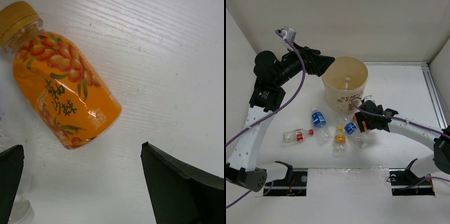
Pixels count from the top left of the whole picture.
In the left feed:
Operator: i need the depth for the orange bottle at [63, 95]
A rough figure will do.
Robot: 14 centimeters.
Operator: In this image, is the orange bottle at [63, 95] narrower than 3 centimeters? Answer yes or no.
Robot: No.
